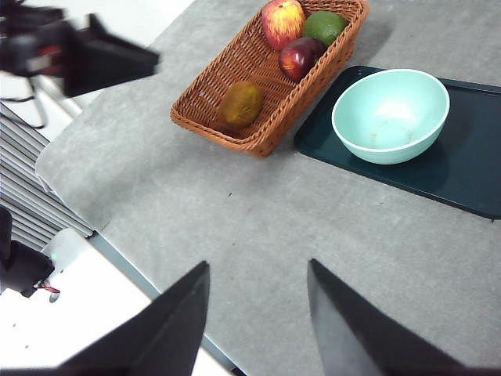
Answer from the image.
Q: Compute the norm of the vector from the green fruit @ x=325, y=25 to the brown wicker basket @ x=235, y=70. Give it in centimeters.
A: They're about 15.7 centimeters apart.
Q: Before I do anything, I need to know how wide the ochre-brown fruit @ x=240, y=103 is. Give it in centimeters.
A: Best guess: 5.6 centimeters.
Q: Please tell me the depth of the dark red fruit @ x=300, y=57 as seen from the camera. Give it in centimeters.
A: It's about 48.8 centimeters away.
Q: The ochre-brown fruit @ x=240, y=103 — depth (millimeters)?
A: It's about 493 millimeters away.
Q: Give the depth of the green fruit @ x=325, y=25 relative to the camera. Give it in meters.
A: It's about 0.502 meters away.
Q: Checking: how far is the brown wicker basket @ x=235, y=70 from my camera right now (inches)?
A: The depth is 22.8 inches.
